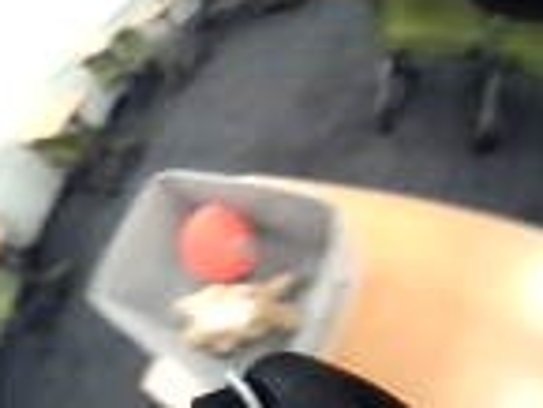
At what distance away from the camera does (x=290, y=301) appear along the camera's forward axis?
0.389 meters

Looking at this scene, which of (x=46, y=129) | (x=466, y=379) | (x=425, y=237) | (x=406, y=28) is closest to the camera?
(x=466, y=379)

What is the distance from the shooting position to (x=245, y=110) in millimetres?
1869

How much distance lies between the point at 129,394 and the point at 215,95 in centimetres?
202.2

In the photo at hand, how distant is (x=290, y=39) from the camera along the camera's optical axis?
2156mm

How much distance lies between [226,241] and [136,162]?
1.877 meters

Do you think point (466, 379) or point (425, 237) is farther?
point (425, 237)

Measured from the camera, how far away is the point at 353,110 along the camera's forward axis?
157.4 centimetres

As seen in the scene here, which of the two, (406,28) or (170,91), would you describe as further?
(170,91)

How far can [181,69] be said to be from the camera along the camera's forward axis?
2.458 meters

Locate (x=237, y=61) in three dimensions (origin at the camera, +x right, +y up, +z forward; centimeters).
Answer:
(-23.6, 115.3, 222.5)

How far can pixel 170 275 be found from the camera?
18.44 inches

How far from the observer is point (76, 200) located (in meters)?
2.034

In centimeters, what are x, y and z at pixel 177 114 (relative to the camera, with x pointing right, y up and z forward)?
(-69.3, 70.7, 211.7)

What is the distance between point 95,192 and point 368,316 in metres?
2.200

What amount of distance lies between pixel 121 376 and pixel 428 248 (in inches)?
58.81

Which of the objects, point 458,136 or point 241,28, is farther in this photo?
point 241,28

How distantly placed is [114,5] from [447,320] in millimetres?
3407

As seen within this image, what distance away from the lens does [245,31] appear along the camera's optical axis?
2.468 meters

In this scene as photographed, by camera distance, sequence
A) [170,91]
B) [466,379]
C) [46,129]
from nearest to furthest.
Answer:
[466,379], [46,129], [170,91]

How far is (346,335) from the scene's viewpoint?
386mm

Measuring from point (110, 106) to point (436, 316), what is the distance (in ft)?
9.558

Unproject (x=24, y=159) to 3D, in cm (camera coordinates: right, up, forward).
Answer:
(-196.7, 43.3, 182.3)
